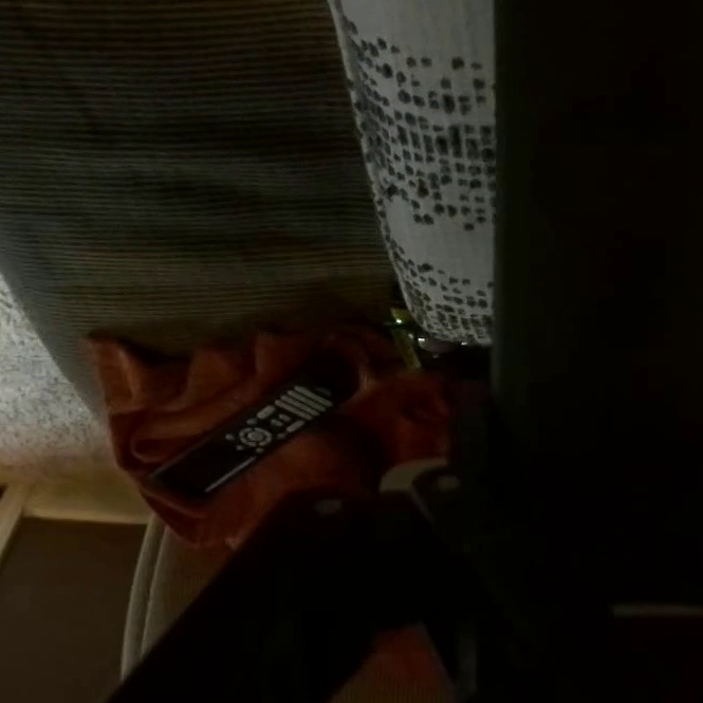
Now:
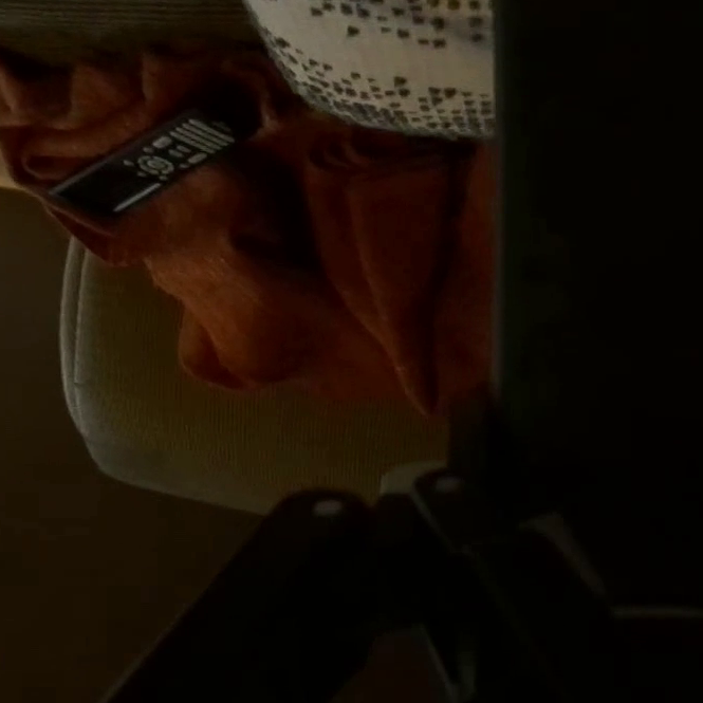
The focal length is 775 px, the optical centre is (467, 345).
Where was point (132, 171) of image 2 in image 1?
[232, 445]
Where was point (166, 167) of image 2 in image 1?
[264, 438]
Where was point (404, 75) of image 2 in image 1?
hidden
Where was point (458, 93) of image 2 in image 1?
hidden
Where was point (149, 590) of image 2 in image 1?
out of view
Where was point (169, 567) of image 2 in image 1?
out of view
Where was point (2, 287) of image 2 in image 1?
[45, 621]
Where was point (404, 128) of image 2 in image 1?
hidden
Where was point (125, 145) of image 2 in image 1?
[231, 418]
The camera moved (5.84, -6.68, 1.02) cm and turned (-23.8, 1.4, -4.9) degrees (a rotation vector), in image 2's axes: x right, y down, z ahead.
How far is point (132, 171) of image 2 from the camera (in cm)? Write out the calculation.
In image 1: (232, 445)
Lens distortion: small
Corrected for the turn = (232, 445) rotated by (23.8, -1.4, 4.9) degrees = (207, 93)
Parallax in y = 93 - 171 = -78 px
Pixels from centre = 93 - 345 = -252 px
Depth = (focal length × move down - pixels from centre × move ahead) / parallax = (775 × (-6.68) - (-252) × 1.02) / (-78) = (-5177 - (-257.04)) / (-78) = -4919.96 / (-78) = 63.1 cm
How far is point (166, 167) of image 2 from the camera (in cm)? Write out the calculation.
In image 1: (264, 438)
Lens distortion: small
Corrected for the turn = (264, 438) rotated by (23.8, -1.4, 4.9) degrees = (241, 89)
Parallax in y = 89 - 167 = -78 px
Pixels from centre = 89 - 345 = -256 px
Depth = (focal length × move down - pixels from centre × move ahead) / parallax = (775 × (-6.68) - (-256) × 1.02) / (-78) = (-5177 - (-261.12)) / (-78) = -4915.88 / (-78) = 63.0 cm
